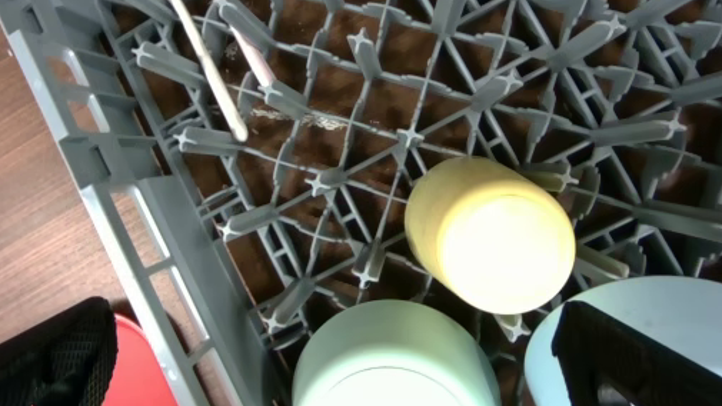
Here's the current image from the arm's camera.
(1) From the tips of the fingers, how far forward along the approach axis is the cup (cm)?
Solution: Around 9.1 centimeters.
(2) Side of the cup with respect to the end effector: left or right?
Solution: Right.
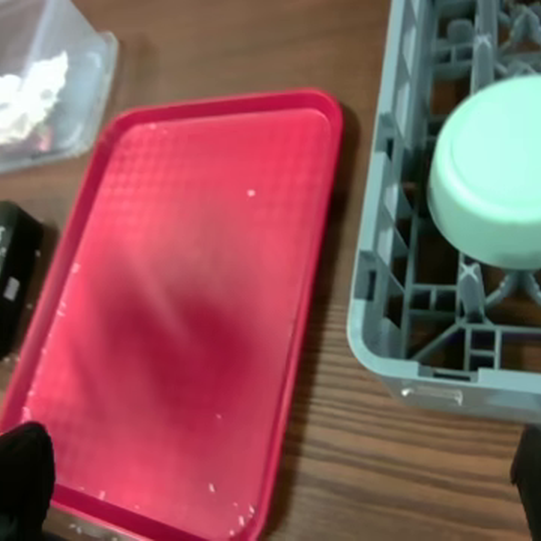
(3) From the tips of the fingers, how far forward along the approach axis is the rack near (379,257) (cm)?
Solution: Around 19.8 centimeters.
(4) Side of the rack near (379,257) with respect to the end effector: left or right?
Solution: Right.
